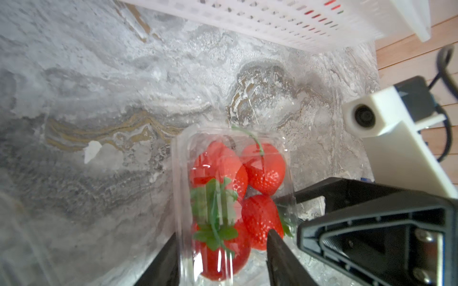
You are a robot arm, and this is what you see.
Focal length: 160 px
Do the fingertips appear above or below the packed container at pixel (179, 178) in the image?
below

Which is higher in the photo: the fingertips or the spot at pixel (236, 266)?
the fingertips

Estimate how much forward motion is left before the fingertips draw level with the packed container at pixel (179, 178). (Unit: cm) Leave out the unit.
3.3

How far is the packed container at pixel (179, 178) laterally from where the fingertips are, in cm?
3.3 to the left

